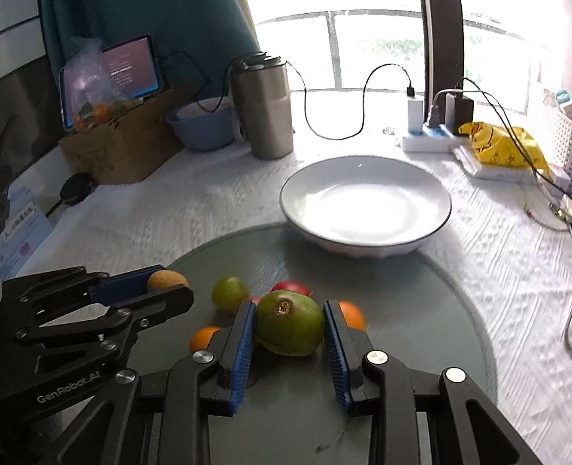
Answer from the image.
Give the 3D distance separating the point at x=105, y=65 and the point at x=459, y=304. Tell me briefly.
Answer:
About 73.4 centimetres.
Please report the distance between the lens and the point at x=105, y=65. Answer in a sentence.
Answer:
It's roughly 40.2 centimetres from the lens.
From this vantage point, how far off is the point at x=264, y=18? Answer in a sentence.
Answer:
Its depth is about 146.7 centimetres.
quick q: the point at x=179, y=357 under 10 centimetres from the cam?
Answer:
no
